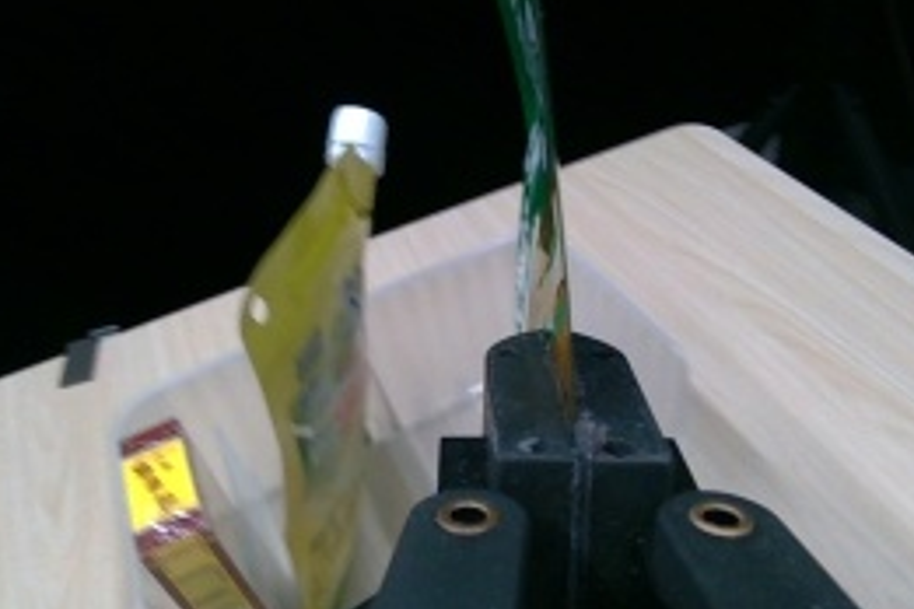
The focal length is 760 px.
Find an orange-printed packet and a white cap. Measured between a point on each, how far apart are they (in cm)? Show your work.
Orange-printed packet: at (176, 540), depth ≈ 24.9 cm
White cap: at (355, 127), depth ≈ 29.2 cm
Difference across the image ≈ 15.6 cm
Depth difference = 29.2 - 24.9 = 4.3 cm
Total distance = sqrt(difference across the image^2 + depth difference^2) = sqrt(15.6^2 + 4.3^2) = 16.2 cm
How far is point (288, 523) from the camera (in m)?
0.24
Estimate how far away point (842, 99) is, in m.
1.37
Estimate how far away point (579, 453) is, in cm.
7.9
